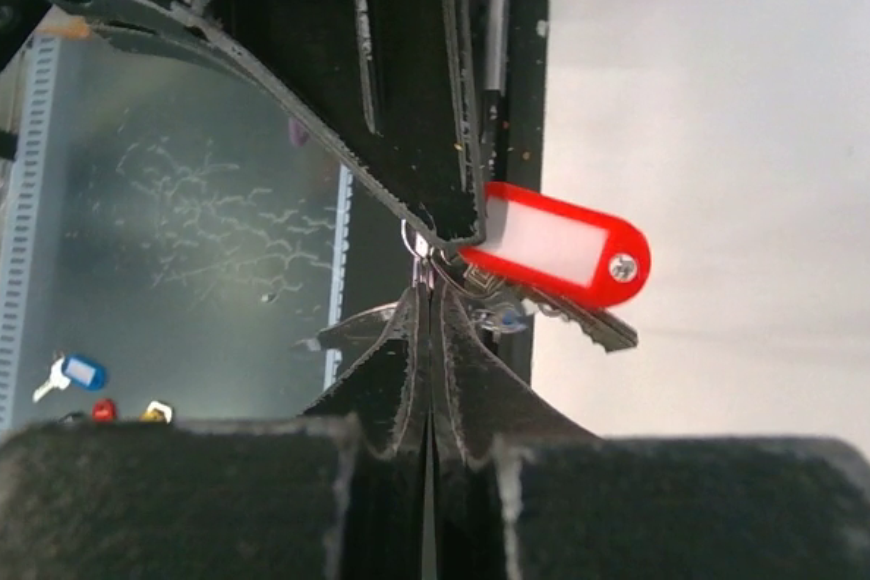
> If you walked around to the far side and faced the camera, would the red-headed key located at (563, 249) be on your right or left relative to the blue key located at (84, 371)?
left
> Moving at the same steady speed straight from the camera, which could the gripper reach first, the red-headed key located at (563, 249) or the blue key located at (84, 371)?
the red-headed key
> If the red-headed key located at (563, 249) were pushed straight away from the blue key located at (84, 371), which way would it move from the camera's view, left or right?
right
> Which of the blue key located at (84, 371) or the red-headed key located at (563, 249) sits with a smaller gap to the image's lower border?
the blue key
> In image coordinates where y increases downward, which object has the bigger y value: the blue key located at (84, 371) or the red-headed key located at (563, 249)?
the blue key
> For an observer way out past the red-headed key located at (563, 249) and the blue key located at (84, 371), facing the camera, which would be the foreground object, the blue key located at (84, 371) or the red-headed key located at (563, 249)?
the blue key
